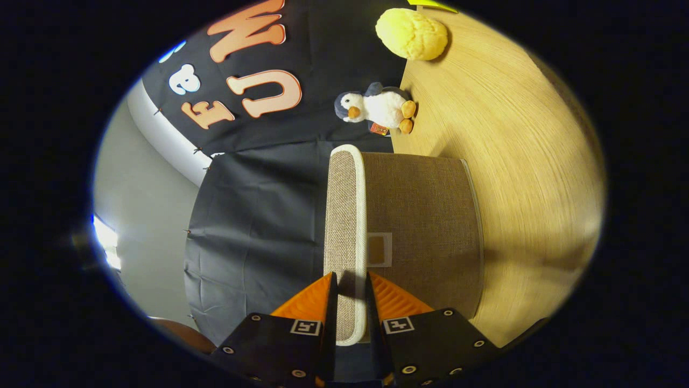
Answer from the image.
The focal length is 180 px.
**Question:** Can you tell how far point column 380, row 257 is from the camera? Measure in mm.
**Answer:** 170

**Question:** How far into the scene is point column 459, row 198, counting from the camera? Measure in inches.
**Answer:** 7.9

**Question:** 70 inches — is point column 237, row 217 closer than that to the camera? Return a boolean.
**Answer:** true

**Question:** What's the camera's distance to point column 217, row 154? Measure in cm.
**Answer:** 114.7

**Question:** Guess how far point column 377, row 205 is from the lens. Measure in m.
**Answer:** 0.190

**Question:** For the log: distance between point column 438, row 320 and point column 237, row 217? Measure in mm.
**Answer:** 1134

